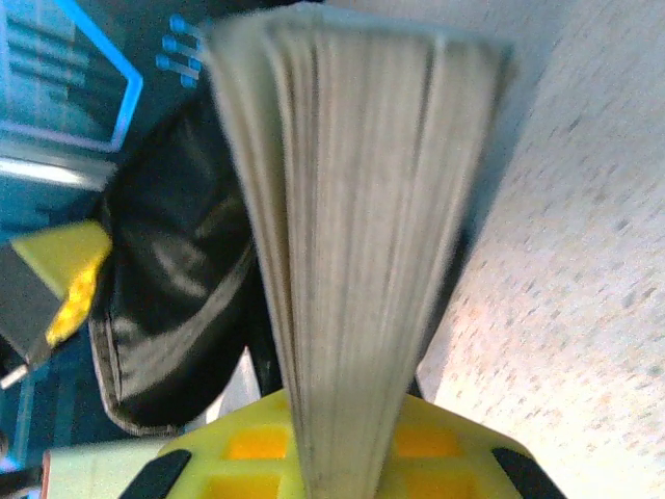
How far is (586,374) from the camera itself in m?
0.200

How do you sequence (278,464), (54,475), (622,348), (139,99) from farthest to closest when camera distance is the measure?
1. (139,99)
2. (54,475)
3. (622,348)
4. (278,464)

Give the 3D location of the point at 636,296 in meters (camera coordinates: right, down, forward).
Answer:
(0.140, 0.020, 0.186)

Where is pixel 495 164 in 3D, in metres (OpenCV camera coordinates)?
(0.101, -0.056, 0.255)

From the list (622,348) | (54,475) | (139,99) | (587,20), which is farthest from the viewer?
(139,99)

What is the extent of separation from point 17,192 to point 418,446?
86.8 cm

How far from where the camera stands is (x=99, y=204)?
0.716 feet

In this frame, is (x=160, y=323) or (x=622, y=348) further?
(x=160, y=323)

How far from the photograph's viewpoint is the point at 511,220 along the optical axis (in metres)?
0.242

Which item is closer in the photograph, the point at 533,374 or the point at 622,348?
the point at 622,348

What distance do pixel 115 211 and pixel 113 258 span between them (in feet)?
0.083

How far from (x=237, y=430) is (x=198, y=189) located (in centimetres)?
18.8

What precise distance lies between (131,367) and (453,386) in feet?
0.664

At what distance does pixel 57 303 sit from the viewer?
19.2 centimetres

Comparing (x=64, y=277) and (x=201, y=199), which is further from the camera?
(x=201, y=199)

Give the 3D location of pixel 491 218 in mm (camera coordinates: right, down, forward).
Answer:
(98, -22, 253)

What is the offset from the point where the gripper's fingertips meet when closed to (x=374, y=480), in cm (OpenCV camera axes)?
(0.4, -0.4, -3.8)

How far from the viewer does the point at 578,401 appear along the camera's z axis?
20.2cm

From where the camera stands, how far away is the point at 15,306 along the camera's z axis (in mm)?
190

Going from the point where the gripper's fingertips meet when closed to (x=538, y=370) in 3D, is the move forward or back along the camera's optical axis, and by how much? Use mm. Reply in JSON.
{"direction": "forward", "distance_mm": 127}

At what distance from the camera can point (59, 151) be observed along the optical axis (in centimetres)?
73.2

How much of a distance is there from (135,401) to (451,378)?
20.5cm

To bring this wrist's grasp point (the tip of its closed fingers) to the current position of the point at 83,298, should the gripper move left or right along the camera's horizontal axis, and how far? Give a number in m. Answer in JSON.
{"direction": "left", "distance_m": 0.132}

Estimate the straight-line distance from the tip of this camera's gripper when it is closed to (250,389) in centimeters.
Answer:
45.1

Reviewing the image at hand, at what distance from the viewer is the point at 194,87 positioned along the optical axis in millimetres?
612

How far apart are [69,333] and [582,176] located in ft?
0.935

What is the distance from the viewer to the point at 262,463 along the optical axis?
60 millimetres
